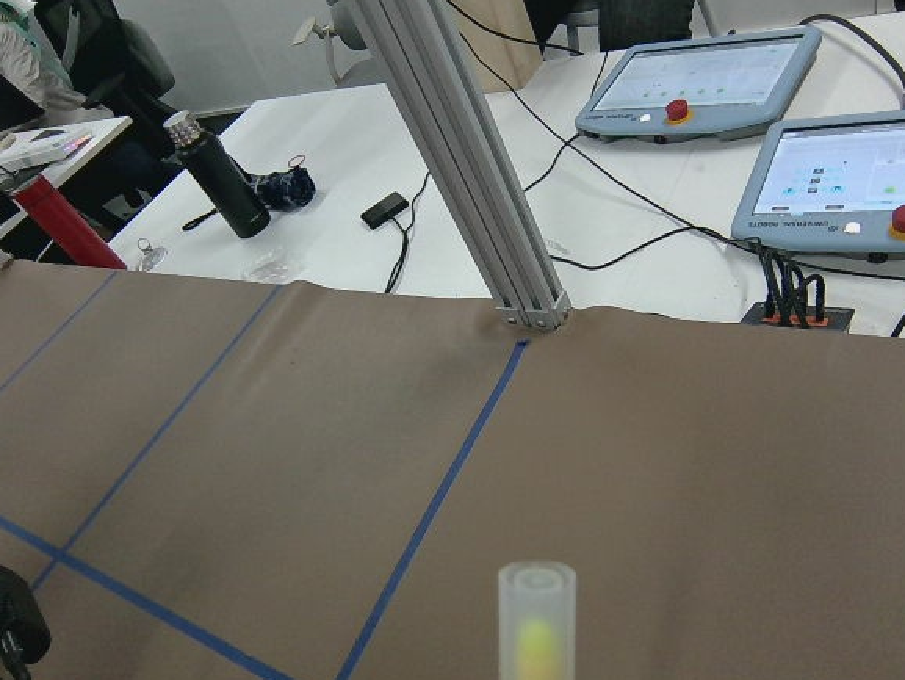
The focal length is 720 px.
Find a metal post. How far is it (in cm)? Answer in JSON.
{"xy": [404, 21], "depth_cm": 49.0}
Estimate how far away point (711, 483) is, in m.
0.52
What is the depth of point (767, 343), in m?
0.58
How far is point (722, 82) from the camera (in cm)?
99.3
